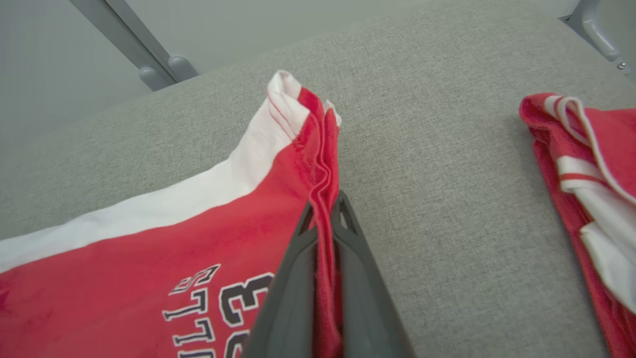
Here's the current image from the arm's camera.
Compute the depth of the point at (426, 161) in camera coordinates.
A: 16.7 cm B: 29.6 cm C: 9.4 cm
A: 16.7 cm
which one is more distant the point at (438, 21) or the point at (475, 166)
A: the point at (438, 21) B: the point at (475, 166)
A: the point at (438, 21)
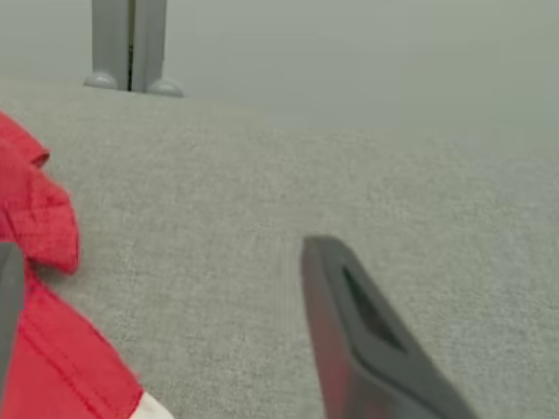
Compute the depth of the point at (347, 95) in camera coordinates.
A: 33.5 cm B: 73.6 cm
B: 73.6 cm
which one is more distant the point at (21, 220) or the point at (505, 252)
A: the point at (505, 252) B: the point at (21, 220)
A: the point at (505, 252)
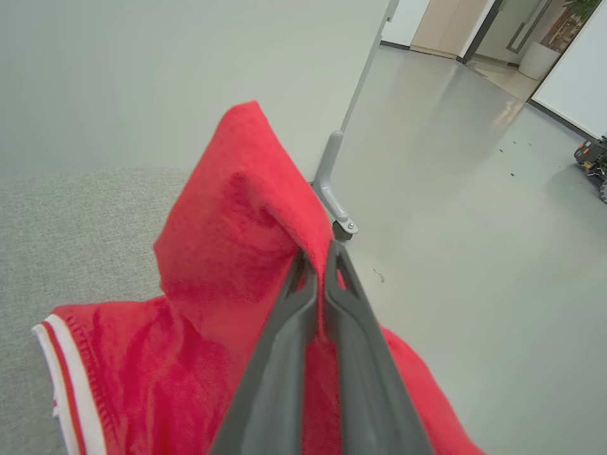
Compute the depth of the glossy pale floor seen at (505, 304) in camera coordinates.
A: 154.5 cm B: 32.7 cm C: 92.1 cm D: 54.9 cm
C: 92.1 cm
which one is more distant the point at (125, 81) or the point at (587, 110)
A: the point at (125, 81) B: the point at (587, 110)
B: the point at (587, 110)
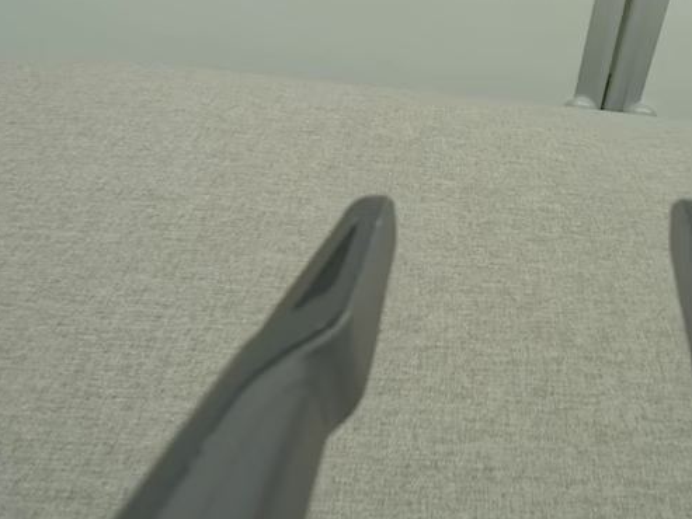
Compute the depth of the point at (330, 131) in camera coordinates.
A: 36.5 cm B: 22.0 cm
A: 36.5 cm
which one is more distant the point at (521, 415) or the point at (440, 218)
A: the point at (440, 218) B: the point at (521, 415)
A: the point at (440, 218)
